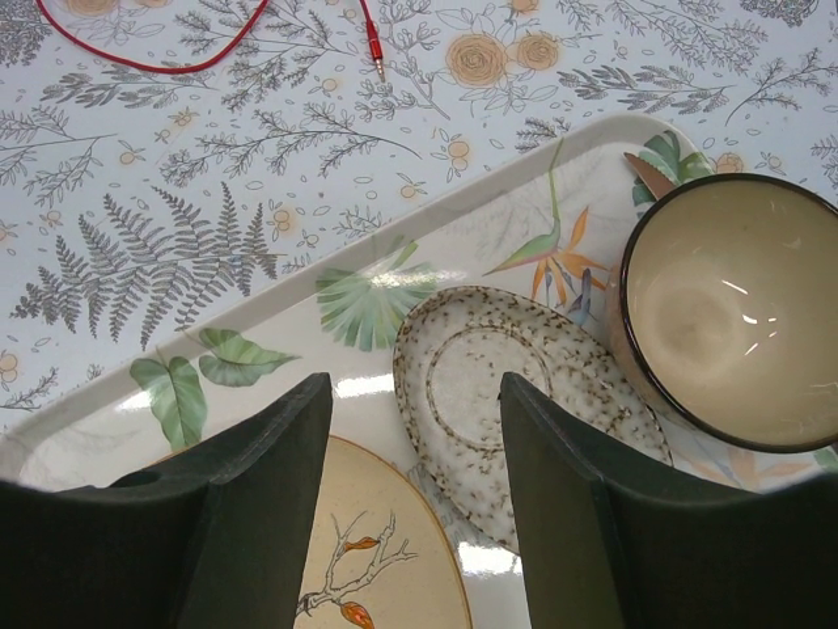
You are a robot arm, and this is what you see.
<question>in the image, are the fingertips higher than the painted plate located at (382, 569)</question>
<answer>Yep</answer>
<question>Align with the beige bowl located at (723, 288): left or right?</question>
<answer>right</answer>
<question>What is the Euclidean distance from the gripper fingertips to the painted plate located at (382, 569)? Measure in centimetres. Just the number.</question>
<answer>15.0</answer>
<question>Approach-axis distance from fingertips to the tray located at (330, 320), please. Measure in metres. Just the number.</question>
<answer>0.107</answer>
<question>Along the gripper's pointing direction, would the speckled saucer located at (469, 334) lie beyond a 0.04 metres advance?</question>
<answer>Yep</answer>
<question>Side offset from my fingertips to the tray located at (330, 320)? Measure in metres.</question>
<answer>0.050 left</answer>
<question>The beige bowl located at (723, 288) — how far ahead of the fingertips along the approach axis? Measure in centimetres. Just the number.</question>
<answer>11.2</answer>
